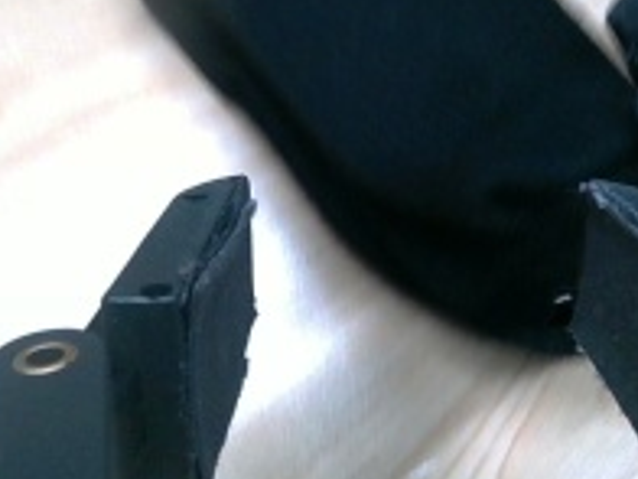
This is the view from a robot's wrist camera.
Input: Range to the spot at pixel (21, 320)?
Output: 5.3 in
Input: What's the range from the camera to the spot at pixel (294, 386)?
Output: 5.2 in
Input: Which is the more faraway one, the spot at pixel (37, 216) or the spot at pixel (571, 27)?
Output: The spot at pixel (571, 27)
Input: Could you estimate how far the spot at pixel (180, 171) is from the camera?
Output: 6.1 in
Input: If I'm looking through this camera, how far away is the spot at pixel (157, 193)?
Output: 5.9 in
Input: Guess how far the spot at pixel (125, 47) is from the lens.
Output: 6.7 in
